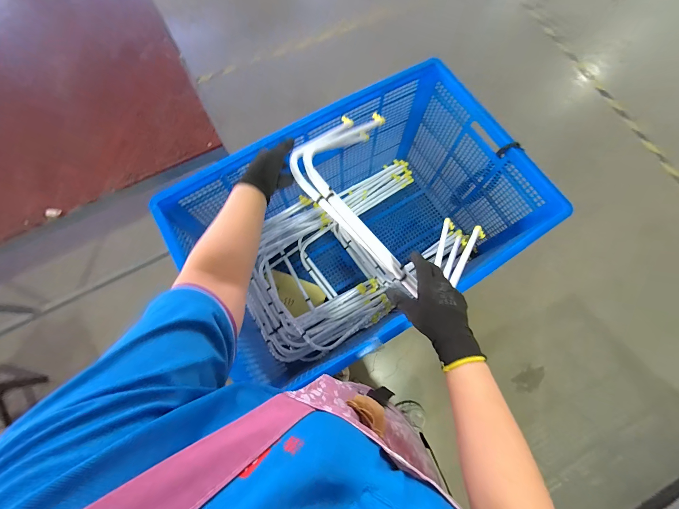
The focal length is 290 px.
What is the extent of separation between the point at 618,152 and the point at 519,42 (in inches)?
41.10

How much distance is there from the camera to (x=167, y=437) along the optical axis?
7.43 inches

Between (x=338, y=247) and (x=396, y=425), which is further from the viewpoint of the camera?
(x=338, y=247)

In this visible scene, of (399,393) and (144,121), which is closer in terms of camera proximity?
(144,121)

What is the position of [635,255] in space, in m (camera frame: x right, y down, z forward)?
(1.795, 0.003, 1.753)

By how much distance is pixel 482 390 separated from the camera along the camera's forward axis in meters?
0.33

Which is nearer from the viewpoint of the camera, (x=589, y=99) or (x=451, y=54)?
(x=589, y=99)

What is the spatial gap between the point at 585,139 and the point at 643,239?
28.10 inches

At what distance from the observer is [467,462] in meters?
0.30

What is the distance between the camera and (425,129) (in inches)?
47.42

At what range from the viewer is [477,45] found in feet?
7.38

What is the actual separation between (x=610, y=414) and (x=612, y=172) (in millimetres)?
1377

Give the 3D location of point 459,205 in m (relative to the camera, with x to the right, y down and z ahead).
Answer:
(0.541, -0.221, 1.299)

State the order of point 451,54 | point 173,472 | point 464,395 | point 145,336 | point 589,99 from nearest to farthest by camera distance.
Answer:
point 173,472
point 145,336
point 464,395
point 589,99
point 451,54

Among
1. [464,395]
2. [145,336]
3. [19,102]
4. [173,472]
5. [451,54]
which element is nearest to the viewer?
[173,472]

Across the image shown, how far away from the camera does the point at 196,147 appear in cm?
87.9

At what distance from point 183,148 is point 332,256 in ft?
2.36

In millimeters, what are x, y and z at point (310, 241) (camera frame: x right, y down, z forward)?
(-131, -57, 1317)

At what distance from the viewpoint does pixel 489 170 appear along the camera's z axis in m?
1.04

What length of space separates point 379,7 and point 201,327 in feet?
7.96

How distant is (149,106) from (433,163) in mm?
1103

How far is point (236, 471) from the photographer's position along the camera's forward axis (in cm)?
18.0

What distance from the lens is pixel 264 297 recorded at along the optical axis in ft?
3.77
